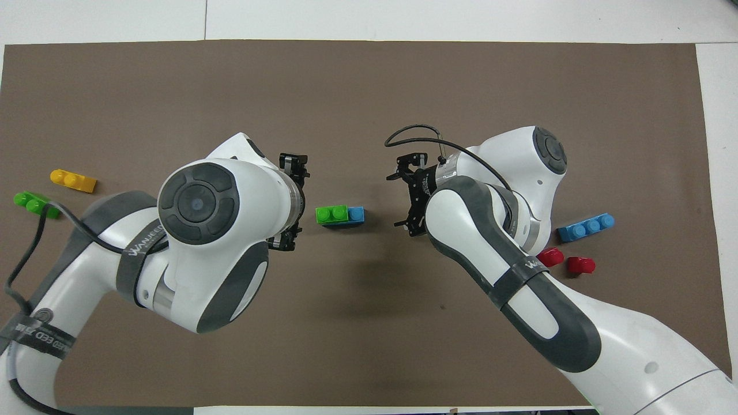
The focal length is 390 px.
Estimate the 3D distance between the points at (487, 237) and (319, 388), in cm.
56.1
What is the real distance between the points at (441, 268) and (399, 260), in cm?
9.1
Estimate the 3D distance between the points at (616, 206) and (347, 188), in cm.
58.0
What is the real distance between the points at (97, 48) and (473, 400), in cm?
113.7
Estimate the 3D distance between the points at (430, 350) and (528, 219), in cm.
43.5
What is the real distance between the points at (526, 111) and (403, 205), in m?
0.35
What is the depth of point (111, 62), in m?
0.90
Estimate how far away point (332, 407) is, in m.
0.81
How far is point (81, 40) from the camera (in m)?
0.92
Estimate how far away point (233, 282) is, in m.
0.37
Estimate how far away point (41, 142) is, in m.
0.88
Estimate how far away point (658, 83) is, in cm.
88.7
